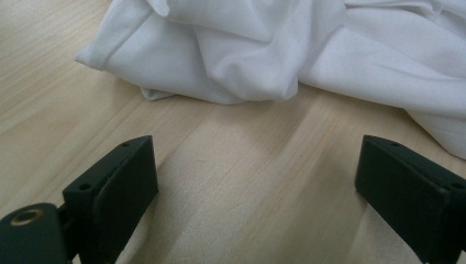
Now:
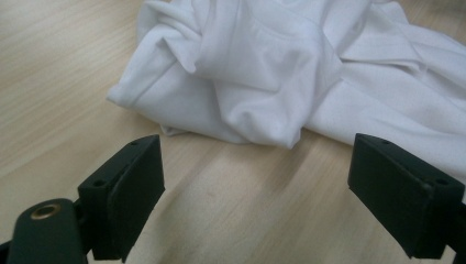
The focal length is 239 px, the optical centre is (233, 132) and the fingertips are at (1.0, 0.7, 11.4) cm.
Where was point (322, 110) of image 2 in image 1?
[322, 61]
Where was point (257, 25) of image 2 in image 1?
out of view
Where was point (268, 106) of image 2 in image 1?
[260, 57]
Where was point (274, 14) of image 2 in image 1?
out of view
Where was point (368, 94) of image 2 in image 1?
[374, 39]
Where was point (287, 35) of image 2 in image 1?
out of view
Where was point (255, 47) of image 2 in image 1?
out of view
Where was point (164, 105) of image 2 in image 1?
[141, 63]
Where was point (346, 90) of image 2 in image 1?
[349, 37]
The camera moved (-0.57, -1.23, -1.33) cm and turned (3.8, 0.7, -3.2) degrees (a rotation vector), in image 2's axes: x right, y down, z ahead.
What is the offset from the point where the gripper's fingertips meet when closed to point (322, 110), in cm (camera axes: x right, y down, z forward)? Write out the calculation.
Same point in image 1: (322, 61)
Lens distortion: small
With the camera's turn undone = (322, 61) rotated by (-3.8, -0.7, 3.2) degrees = (321, 83)
Disparity in y = 83 - 110 = -27 px
Pixels from centre = 83 - 132 = -49 px
Depth = (focal length · move down - pixels from centre · move ahead) / disparity = (239 · (-1.23) - (-49) · (-1.33)) / (-27) = (-293.97 - 65.17) / (-27) = -359.14 / (-27) = 13.3 cm
Right of the camera = (x - centre x) · depth / focal length = (322 - 233) · 13.3 / 239 = 5.0 cm
Down from the camera = (y - centre y) · depth / focal length = (110 - 132) · 13.3 / 239 = -1.2 cm
Offset = (right, down, depth) - fingertips = (5.0, -1.2, 13.3) - (1.0, 0.7, 11.4) = (4.0, -1.9, 1.9) cm
Between the fingers? no
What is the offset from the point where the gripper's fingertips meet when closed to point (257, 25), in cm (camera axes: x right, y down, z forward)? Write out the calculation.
Same point in image 1: out of view, so can't triangulate
Depth by eye ≈ 12.0 cm
Right of the camera = (x - centre x) · depth / focal length = (257 - 233) · 12.0 / 239 = 1.2 cm
Down from the camera = (y - centre y) · depth / focal length = (25 - 132) · 12.0 / 239 = -5.4 cm
Offset = (right, down, depth) - fingertips = (1.2, -5.4, 12.0) - (1.0, 0.7, 11.4) = (0.2, -6.1, 0.6) cm
Between the fingers? no
